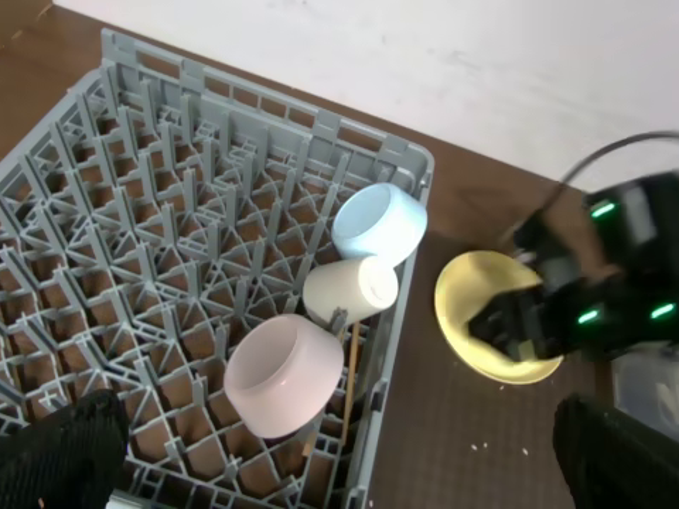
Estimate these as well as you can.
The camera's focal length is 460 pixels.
How much distance separates the camera from the spot at (423, 89)? In millimetres, please.
That's 706 mm.
How far does the spot at (476, 378) lie from the point of view of this shot? In millimetres, please.
The camera is 561 mm from the spot at (476, 378).
whats closer to the camera the spot at (159, 164) or the spot at (570, 300)
Closer: the spot at (570, 300)
I need to know if the spot at (251, 102) is closer than 1000 mm to the camera. Return a boolean.
True
Estimate the distance from the camera to the spot at (115, 379). In millimetres, please.
That's 462 mm.
